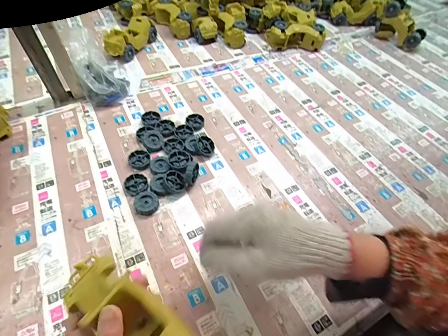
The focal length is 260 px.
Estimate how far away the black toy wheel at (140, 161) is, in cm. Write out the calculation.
Endpoints: (127, 160), (150, 160)
True size ≈ 4.1 cm
Apparent size = 150 - 127 = 23 px
Distance = focal length * true size / apparent size = 260 * 4.1 / 23 = 46.3 cm
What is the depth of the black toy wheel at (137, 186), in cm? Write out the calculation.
Endpoints: (124, 189), (147, 178)
True size ≈ 4.2 cm
Apparent size = sqrt((147 - 124)^2 + (189 - 178)^2) = 25 px
Distance = focal length * true size / apparent size = 260 * 4.2 / 25 = 43.7 cm
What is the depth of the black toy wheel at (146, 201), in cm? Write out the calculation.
Endpoints: (133, 203), (159, 203)
True size ≈ 4.3 cm
Apparent size = 159 - 133 = 26 px
Distance = focal length * true size / apparent size = 260 * 4.3 / 26 = 43.0 cm
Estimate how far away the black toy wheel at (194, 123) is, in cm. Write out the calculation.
Endpoints: (185, 122), (204, 122)
True size ≈ 4.0 cm
Apparent size = 204 - 185 = 19 px
Distance = focal length * true size / apparent size = 260 * 4.0 / 19 = 54.7 cm
